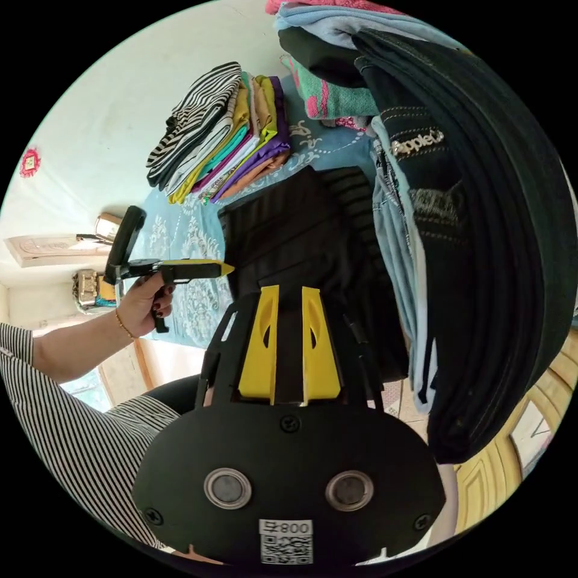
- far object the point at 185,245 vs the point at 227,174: The point at 185,245
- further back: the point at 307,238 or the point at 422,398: The point at 307,238
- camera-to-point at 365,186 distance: 27.6 cm
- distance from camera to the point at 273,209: 32.3 cm
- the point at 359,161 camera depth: 31.5 cm
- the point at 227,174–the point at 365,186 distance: 38.5 cm
